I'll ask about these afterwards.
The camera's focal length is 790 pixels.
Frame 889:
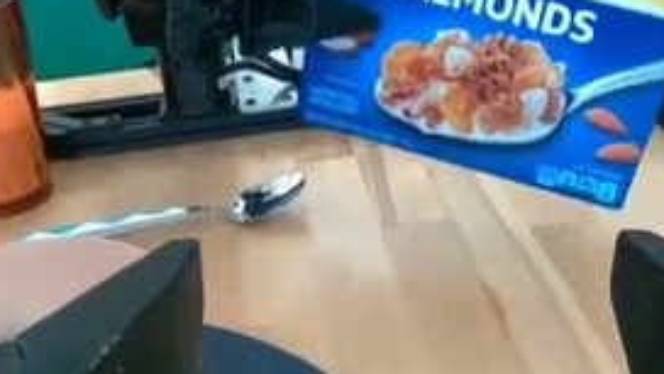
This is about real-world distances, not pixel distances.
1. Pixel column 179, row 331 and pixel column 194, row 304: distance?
7 millimeters
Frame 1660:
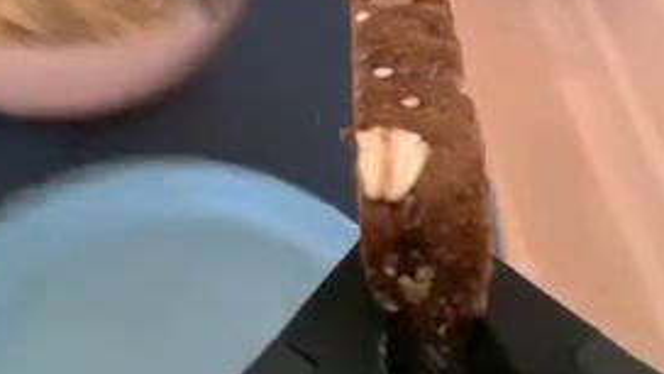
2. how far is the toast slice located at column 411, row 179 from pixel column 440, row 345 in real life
19 millimeters
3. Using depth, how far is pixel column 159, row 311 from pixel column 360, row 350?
219 millimeters
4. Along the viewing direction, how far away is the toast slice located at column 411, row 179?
83 millimeters
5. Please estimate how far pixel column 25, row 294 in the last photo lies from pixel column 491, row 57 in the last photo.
245 millimeters
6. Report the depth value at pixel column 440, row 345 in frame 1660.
87 millimeters
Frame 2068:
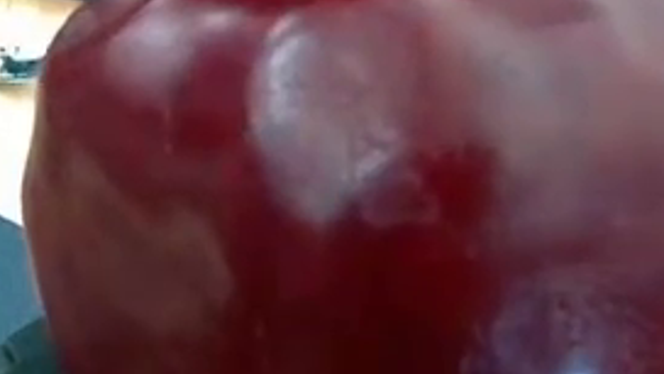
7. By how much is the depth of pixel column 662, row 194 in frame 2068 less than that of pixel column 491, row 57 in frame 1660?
337 millimeters
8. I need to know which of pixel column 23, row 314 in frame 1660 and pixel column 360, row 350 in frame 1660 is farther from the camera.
pixel column 23, row 314 in frame 1660
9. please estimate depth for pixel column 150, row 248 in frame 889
529 millimeters
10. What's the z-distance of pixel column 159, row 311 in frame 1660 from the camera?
279 millimeters
